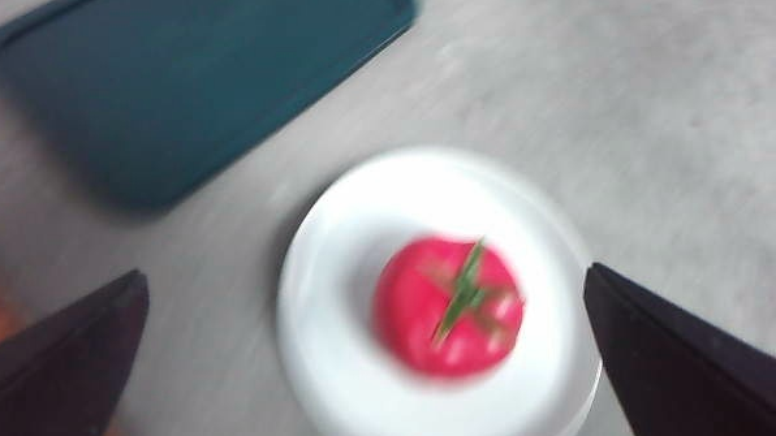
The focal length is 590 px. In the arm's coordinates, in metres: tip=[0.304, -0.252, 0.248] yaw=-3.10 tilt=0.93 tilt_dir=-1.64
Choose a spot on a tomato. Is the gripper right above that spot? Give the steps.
Tomato: at (447, 299)
Spot straight below the gripper: (314, 426)
Error right in the image ≈ 0.057 m
Error up in the image ≈ 0.047 m
Image right, in the arm's axes = (cos(yaw), sin(yaw)) = (cos(-3.10), sin(-3.10)) = (-0.999, -0.042)
Image up, in the arm's axes = (-sin(yaw), cos(yaw)) = (0.042, -0.999)
Move = error right × image right + error up × image up = 0.057 × (-0.999, -0.042) + 0.047 × (0.042, -0.999) = (-0.055, -0.049) m
Goal = tip + move = (0.304, -0.252) + (-0.055, -0.049) = (0.249, -0.301) m
Length of the move = √((-0.055)² + (-0.049)²) = 0.074 m
Lined up (within 0.02 m)? 0.074 ≥ 0.02, so no
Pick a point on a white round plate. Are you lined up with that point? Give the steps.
White round plate: at (369, 406)
Spot straight below the gripper: (314, 426)
Error right in the image ≈ 0.027 m
Error up in the image ≈ 0.010 m
Image right, in the arm's axes = (cos(yaw), sin(yaw)) = (cos(-3.10), sin(-3.10)) = (-0.999, -0.042)
Image up, in the arm's axes = (-sin(yaw), cos(yaw)) = (0.042, -0.999)
Move = error right × image right + error up × image up = 0.027 × (-0.999, -0.042) + 0.010 × (0.042, -0.999) = (-0.027, -0.011) m
Goal = tip + move = (0.304, -0.252) + (-0.027, -0.011) = (0.277, -0.263) m
Length of the move = √((-0.027)² + (-0.011)²) = 0.029 m
Lined up (within 0.02 m)? 0.029 ≥ 0.02, so no
